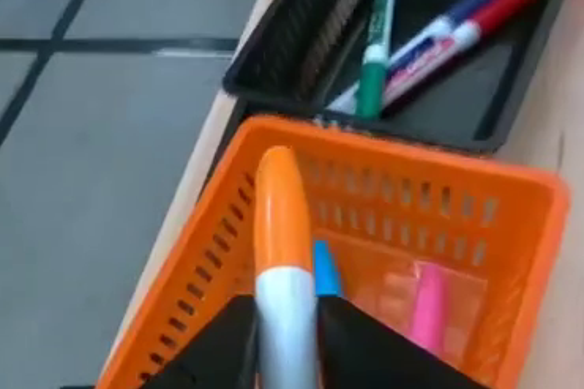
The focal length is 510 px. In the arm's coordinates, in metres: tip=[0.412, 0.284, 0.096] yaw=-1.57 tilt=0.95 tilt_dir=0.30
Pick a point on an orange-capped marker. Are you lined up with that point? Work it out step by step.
Orange-capped marker: at (284, 299)
Where the gripper would land if lowered straight down: (290, 321)
Error right in the picture ≈ 0.003 m
Error up in the picture ≈ 0.001 m
Picture right, in the arm's axes = (cos(yaw), sin(yaw)) = (cos(-1.57), sin(-1.57)) = (0.001, -1.000)
Picture up, in the arm's axes = (-sin(yaw), cos(yaw)) = (1.000, 0.001)
Move = error right · picture right + error up · picture up = 0.003 · (0.001, -1.000) + 0.001 · (1.000, 0.001) = (0.001, -0.003) m
Goal = tip + move = (0.412, 0.284) + (0.001, -0.003) = (0.413, 0.281) m
Distance to move = √(0.001² + (-0.003)²) = 0.003 m
Lined up (within 0.02 m)? 0.003 < 0.02, so yes
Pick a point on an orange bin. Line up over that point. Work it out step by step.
Orange bin: at (477, 214)
Where the gripper would land if lowered straight down: (290, 321)
Error right in the picture ≈ 0.048 m
Error up in the picture ≈ 0.054 m
Picture right, in the arm's axes = (cos(yaw), sin(yaw)) = (cos(-1.57), sin(-1.57)) = (0.001, -1.000)
Picture up, in the arm's axes = (-sin(yaw), cos(yaw)) = (1.000, 0.001)
Move = error right · picture right + error up · picture up = 0.048 · (0.001, -1.000) + 0.054 · (1.000, 0.001) = (0.054, -0.048) m
Goal = tip + move = (0.412, 0.284) + (0.054, -0.048) = (0.466, 0.236) m
Distance to move = √(0.054² + (-0.048)²) = 0.072 m
Already lined up (within 0.02 m)? 0.072 ≥ 0.02, so no
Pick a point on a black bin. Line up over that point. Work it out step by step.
Black bin: at (461, 98)
Where the gripper would land if lowered straight down: (290, 321)
Error right in the picture ≈ 0.058 m
Error up in the picture ≈ 0.133 m
Picture right, in the arm's axes = (cos(yaw), sin(yaw)) = (cos(-1.57), sin(-1.57)) = (0.001, -1.000)
Picture up, in the arm's axes = (-sin(yaw), cos(yaw)) = (1.000, 0.001)
Move = error right · picture right + error up · picture up = 0.058 · (0.001, -1.000) + 0.133 · (1.000, 0.001) = (0.133, -0.058) m
Goal = tip + move = (0.412, 0.284) + (0.133, -0.058) = (0.545, 0.226) m
Distance to move = √(0.133² + (-0.058)²) = 0.145 m
Already lined up (within 0.02 m)? 0.145 ≥ 0.02, so no
